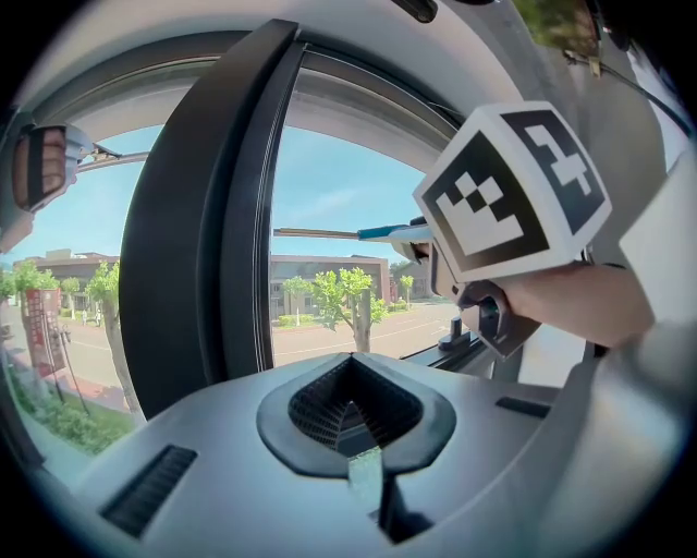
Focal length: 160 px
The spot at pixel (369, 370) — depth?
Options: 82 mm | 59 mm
82 mm
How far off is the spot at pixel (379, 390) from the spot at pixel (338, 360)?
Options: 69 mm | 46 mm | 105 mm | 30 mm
30 mm
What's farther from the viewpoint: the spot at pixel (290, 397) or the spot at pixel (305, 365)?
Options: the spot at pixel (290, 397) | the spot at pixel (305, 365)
the spot at pixel (305, 365)
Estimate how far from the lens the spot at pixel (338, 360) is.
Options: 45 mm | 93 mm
93 mm
